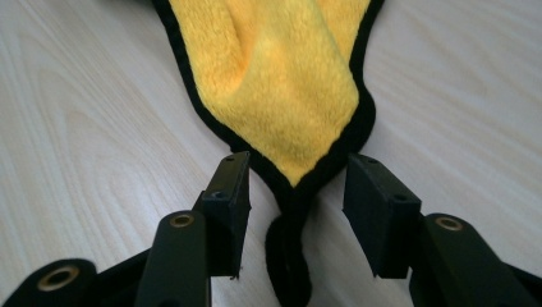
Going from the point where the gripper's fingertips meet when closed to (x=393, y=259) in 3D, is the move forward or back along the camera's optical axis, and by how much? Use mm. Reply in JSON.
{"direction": "back", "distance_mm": 44}

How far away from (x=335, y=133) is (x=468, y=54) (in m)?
0.109

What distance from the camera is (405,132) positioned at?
0.134 metres

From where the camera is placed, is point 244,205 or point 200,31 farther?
point 200,31

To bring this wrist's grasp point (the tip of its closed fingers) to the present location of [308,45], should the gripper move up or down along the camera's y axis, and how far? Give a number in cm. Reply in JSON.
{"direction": "up", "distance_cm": 4.7}

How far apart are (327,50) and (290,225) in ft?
0.213

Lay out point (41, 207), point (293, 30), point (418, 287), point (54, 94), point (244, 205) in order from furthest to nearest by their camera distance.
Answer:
point (54, 94) > point (41, 207) > point (293, 30) > point (244, 205) > point (418, 287)

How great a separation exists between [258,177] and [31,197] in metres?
0.114

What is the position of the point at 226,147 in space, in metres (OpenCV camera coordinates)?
(-0.021, -0.003, 0.132)

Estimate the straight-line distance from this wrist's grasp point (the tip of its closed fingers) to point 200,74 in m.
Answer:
0.063

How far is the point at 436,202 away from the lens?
0.120 meters

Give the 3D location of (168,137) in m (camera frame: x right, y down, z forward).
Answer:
(-0.053, -0.008, 0.143)

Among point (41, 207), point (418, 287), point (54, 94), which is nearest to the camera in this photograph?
point (418, 287)

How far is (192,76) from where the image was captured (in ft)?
0.483

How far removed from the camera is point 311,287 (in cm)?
10.3

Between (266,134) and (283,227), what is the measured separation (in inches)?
1.37

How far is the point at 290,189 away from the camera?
0.100 m

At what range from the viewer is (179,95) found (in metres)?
0.153

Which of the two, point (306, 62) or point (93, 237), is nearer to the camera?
point (306, 62)

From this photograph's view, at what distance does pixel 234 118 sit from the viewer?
115 mm

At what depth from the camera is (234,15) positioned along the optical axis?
155 millimetres

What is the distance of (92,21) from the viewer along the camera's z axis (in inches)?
7.22

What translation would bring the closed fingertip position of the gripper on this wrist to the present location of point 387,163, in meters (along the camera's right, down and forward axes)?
(0.046, -0.002, 0.016)

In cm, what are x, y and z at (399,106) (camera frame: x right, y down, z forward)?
(6.5, -2.3, 14.0)

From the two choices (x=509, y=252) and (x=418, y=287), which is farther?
(x=509, y=252)

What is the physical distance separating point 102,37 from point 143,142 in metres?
0.087
